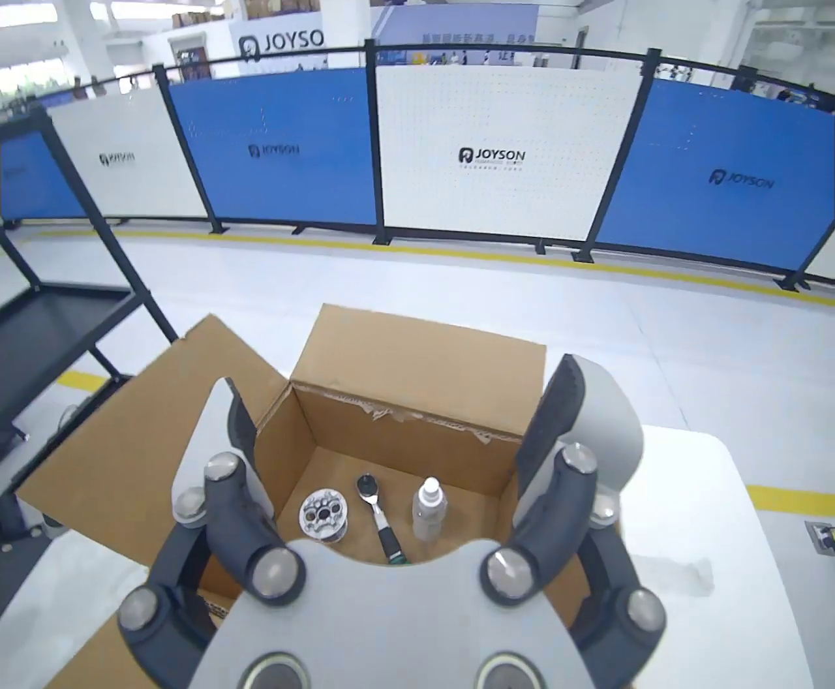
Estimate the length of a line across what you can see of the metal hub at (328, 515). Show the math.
Real size ≈ 5.8 cm
Edges: (299, 515), (347, 515)
Apparent size = 347 - 299 = 48 px
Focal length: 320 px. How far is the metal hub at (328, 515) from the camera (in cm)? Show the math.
Depth = focal length * real size / apparent size = 320 * 5.8 / 48 = 38.7 cm
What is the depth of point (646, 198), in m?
1.84
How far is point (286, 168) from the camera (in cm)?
204.7
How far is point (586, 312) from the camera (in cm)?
170.4
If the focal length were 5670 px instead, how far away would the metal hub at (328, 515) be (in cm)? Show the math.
Depth = focal length * real size / apparent size = 5670 * 5.8 / 48 = 685.1 cm
